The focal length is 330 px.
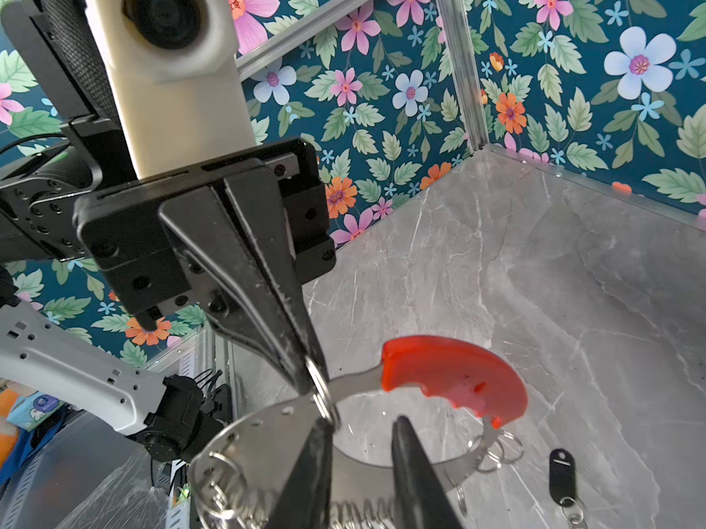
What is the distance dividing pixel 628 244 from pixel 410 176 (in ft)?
1.54

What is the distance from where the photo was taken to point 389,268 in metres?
0.63

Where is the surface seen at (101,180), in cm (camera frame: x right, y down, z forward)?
(-14.9, -4.7, 19.3)

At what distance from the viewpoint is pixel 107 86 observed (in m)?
0.16

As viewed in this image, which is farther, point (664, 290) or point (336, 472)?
point (664, 290)

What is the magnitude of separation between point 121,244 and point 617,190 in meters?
0.67

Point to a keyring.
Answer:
(455, 376)

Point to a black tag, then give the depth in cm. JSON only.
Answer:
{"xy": [559, 477], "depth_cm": 33.2}

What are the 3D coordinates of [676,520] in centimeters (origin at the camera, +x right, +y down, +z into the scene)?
(27.7, 20.6, 28.3)

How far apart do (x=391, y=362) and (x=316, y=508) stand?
0.166 feet

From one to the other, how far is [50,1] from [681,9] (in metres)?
0.57

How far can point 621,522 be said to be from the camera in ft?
0.97

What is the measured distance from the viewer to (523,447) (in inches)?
14.16

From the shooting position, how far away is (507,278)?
505 mm

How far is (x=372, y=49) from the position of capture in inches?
24.93

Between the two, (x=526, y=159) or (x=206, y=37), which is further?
(x=526, y=159)

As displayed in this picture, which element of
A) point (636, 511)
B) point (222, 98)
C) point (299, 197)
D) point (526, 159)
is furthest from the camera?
point (526, 159)

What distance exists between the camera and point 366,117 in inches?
27.47

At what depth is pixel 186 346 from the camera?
2.493 feet
